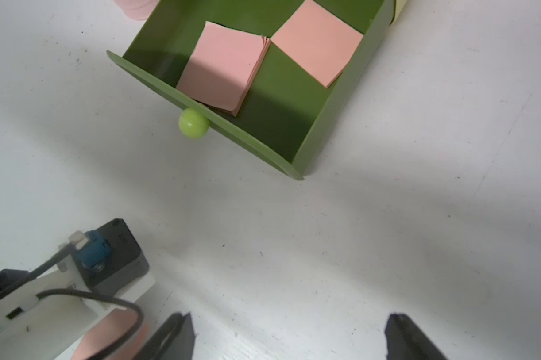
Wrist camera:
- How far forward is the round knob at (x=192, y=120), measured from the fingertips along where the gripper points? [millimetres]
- 158 millimetres more.
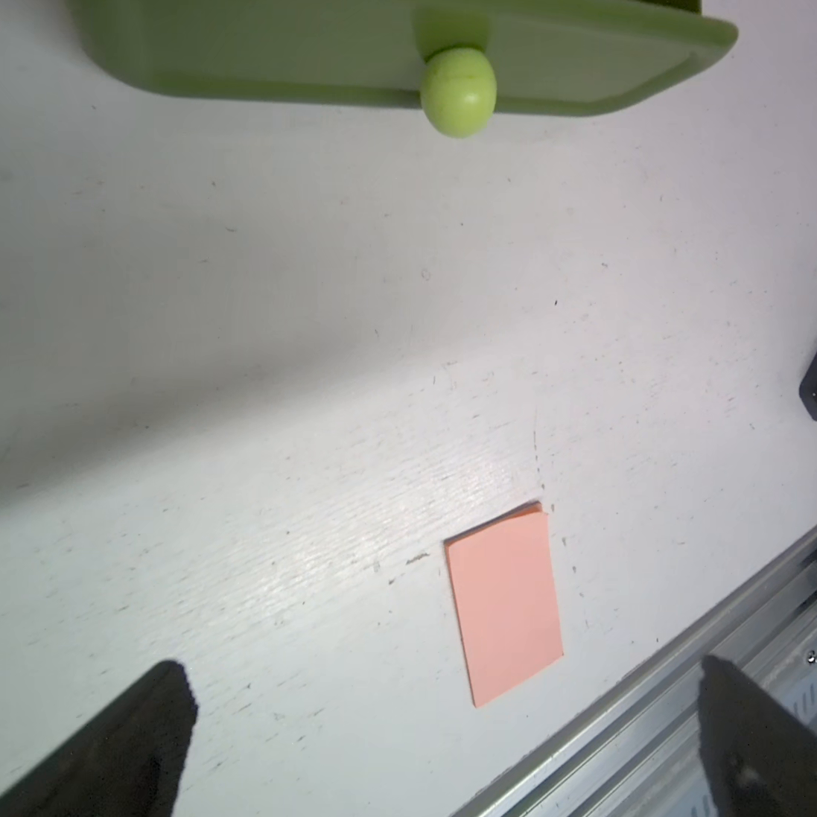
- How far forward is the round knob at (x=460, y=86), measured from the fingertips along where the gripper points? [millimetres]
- 112 millimetres more.
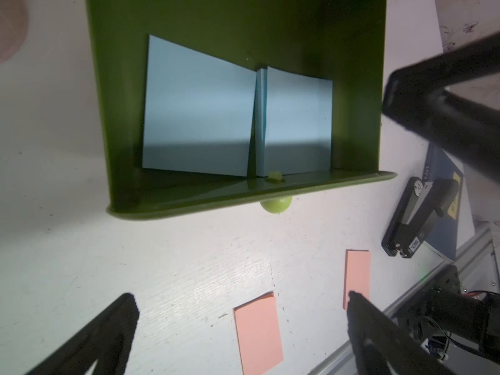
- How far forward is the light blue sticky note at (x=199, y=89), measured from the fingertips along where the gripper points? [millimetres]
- 96 millimetres more.
